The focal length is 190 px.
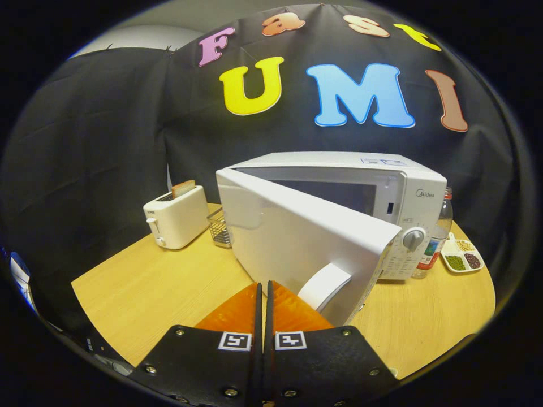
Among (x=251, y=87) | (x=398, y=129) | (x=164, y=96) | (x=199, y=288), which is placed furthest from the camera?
(x=164, y=96)

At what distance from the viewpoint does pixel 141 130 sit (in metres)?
0.709

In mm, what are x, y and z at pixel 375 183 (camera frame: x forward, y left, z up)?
(254, -162, 37)

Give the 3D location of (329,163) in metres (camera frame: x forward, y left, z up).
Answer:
(0.289, -0.095, 0.076)

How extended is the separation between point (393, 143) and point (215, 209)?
2.563ft

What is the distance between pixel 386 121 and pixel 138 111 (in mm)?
1095

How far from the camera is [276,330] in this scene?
0.073 metres

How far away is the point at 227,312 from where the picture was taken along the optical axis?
89 millimetres

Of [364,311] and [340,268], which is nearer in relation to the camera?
[340,268]

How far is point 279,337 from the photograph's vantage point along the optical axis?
0.200ft

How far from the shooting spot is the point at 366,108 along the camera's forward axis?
47.3cm

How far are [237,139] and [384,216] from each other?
2.188 ft

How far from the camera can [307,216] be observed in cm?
14.0

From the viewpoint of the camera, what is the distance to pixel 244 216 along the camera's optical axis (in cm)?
26.7

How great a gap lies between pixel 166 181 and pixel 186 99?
0.536 metres

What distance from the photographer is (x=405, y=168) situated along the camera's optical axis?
239 millimetres

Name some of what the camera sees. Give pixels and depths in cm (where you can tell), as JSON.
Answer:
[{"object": "wire basket", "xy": [220, 227]}, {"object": "boxy white microwave", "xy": [398, 194], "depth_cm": 22.9}, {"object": "bottle", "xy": [437, 238]}, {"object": "white toaster", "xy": [176, 218], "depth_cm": 47.7}, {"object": "wooden bench", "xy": [155, 286], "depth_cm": 34.1}]

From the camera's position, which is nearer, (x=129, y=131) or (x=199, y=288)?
(x=199, y=288)
